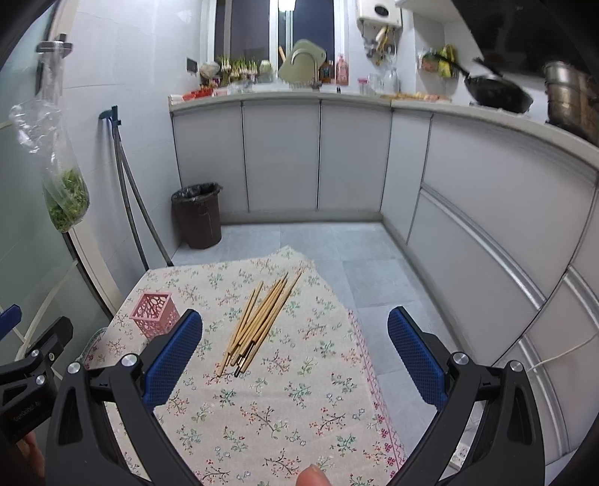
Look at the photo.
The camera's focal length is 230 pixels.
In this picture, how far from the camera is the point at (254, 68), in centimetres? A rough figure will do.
That's 133 cm.
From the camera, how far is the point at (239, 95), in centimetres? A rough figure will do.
It's roughly 95 cm from the lens.
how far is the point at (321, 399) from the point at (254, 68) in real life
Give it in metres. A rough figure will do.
It comes to 1.92 m.
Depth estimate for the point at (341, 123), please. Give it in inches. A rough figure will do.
42 in from the camera.
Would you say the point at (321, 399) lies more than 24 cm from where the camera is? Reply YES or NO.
YES
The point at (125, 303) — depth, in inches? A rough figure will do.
About 20 in.
